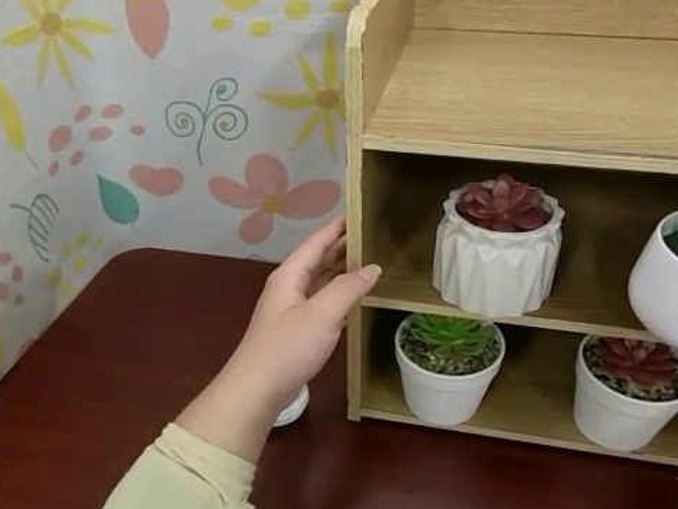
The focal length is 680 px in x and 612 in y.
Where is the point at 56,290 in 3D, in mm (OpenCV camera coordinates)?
(-323, 46, 777)

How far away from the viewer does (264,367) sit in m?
0.416

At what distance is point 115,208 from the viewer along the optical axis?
32.70 inches

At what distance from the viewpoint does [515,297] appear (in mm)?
482

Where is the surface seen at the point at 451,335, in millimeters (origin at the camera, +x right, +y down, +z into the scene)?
(94, 74, 561)

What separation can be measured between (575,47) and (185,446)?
468 millimetres

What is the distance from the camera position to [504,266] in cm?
46.5

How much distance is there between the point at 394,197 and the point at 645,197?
0.788 ft

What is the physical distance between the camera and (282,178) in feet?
2.505

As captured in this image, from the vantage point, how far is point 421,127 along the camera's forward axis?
43.7cm

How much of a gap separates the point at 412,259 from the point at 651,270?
20.1 cm

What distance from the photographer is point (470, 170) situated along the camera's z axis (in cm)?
65.7

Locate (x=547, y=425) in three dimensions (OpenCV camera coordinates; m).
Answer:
(0.188, 0.170, 0.609)

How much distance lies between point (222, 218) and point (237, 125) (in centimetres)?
14.6

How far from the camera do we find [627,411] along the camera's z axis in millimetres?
541

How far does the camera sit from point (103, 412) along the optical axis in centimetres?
63.6
